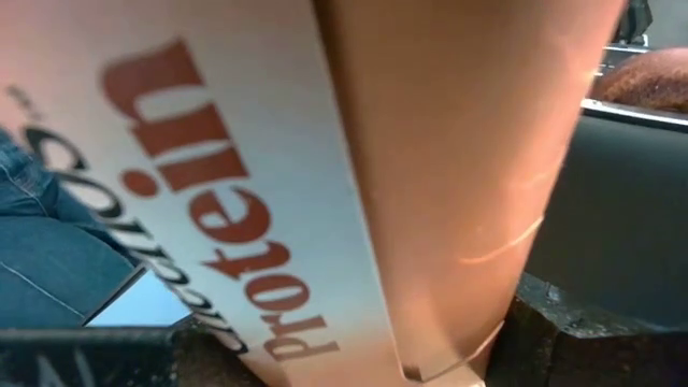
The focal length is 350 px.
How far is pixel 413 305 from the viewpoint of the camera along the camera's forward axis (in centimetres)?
6.2

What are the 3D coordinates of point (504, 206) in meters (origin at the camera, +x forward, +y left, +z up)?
(0.053, -0.024, -0.002)

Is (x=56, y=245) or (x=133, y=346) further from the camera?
(x=56, y=245)

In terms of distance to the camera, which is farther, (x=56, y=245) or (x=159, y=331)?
(x=56, y=245)

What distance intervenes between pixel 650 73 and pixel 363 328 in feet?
0.729

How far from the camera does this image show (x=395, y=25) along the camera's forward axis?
0.123 ft

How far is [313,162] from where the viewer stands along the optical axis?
4.5 centimetres

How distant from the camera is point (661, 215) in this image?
0.712ft

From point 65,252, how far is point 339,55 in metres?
0.580

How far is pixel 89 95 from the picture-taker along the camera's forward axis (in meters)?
0.039

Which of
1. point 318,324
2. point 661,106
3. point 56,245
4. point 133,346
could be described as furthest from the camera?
point 56,245

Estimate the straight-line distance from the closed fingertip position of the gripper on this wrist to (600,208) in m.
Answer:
0.199

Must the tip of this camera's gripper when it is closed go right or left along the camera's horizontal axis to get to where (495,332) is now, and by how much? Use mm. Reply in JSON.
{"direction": "right", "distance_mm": 22}

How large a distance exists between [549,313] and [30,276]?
0.568 metres

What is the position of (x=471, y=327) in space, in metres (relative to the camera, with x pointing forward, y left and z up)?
(0.070, -0.025, -0.027)

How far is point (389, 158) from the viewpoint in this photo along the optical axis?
0.046 metres

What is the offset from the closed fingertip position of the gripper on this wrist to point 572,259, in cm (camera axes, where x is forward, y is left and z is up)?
(15.2, -16.1, -3.0)

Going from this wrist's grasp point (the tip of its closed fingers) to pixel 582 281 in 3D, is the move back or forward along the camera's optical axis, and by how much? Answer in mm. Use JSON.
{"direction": "forward", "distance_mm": 154}

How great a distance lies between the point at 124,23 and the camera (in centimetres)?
3.5

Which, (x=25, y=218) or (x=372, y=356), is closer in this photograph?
(x=372, y=356)

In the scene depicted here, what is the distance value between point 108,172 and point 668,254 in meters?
0.315

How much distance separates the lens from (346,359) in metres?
0.068

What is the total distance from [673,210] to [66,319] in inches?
23.09

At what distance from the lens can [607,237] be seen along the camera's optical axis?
24.1 cm

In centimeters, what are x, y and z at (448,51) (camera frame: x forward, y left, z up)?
(3.9, -1.2, 1.6)

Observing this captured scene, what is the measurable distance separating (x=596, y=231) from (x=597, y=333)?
232mm

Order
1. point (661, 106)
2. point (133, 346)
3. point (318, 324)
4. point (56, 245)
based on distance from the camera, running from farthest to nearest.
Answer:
point (56, 245) > point (661, 106) > point (318, 324) > point (133, 346)
